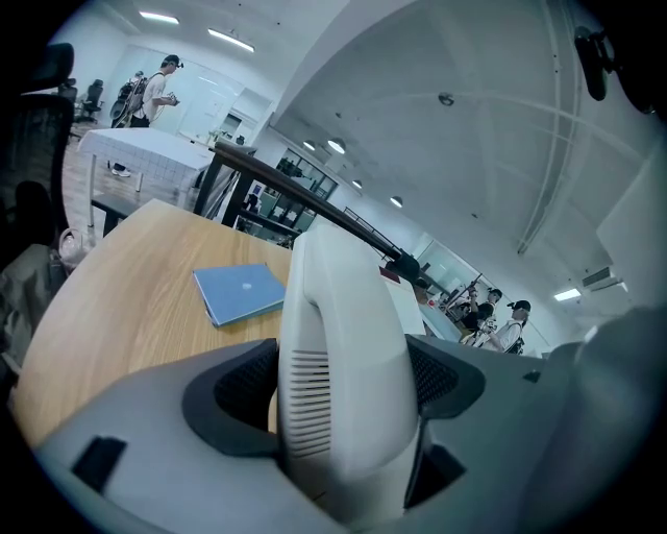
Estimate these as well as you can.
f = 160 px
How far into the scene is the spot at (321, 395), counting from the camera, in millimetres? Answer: 64 millimetres
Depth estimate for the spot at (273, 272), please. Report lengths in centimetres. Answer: 50.9 centimetres
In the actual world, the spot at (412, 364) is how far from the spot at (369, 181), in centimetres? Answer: 587.4 centimetres
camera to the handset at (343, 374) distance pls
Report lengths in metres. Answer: 0.056 metres
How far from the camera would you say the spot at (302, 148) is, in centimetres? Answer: 479.1 centimetres
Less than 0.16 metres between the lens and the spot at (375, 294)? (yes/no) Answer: yes
